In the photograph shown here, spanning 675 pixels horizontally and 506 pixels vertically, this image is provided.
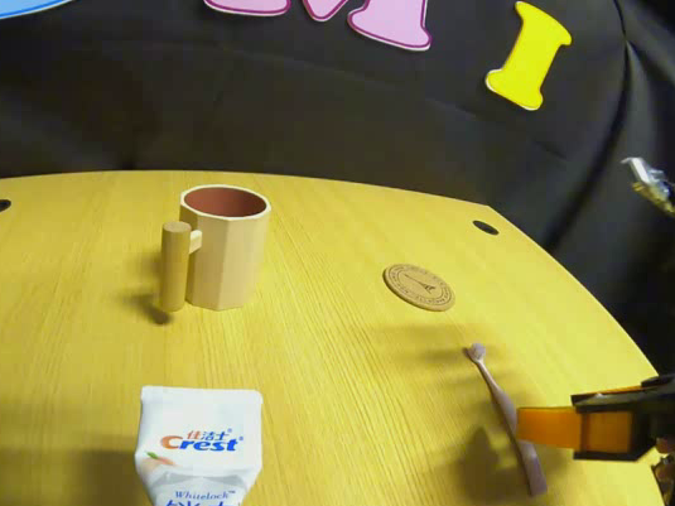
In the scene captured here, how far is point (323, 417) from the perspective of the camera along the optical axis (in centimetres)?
27.3

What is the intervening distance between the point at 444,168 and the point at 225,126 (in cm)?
41.6

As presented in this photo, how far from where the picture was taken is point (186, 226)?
0.28m

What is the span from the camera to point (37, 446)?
170mm

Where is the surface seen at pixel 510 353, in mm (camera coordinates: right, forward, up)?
(206, 425, -113)

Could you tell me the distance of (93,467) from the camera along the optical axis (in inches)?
6.88

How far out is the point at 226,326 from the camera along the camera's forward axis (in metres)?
0.33

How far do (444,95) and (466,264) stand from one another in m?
0.33

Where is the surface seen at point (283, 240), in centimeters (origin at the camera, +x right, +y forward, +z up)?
(-6.5, 49.4, 1.8)

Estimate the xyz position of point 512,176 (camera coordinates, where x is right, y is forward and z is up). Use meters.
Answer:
(0.399, 0.829, 0.208)

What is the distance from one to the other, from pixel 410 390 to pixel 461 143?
580 mm

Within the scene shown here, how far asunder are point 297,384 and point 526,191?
0.81 m

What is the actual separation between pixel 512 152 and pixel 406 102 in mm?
289

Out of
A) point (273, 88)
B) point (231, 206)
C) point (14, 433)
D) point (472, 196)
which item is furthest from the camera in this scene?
point (472, 196)

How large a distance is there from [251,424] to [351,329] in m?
0.25

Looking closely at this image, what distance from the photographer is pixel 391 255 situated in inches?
21.28

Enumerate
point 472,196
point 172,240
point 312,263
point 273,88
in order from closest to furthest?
point 172,240, point 312,263, point 273,88, point 472,196

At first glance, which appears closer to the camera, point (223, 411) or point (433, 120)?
point (223, 411)

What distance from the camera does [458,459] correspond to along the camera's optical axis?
0.903 feet

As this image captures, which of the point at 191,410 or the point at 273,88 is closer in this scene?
the point at 191,410

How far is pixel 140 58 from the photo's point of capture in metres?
0.46

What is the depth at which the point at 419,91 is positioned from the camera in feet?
2.08
